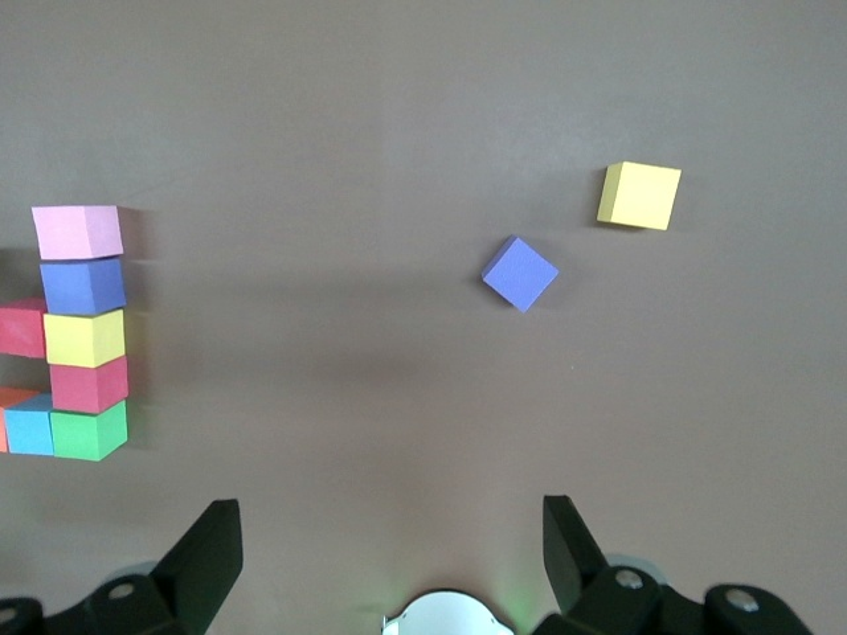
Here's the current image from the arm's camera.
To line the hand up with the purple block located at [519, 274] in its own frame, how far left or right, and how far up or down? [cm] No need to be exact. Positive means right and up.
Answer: (12, 6)
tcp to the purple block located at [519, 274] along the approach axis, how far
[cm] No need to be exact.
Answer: 40
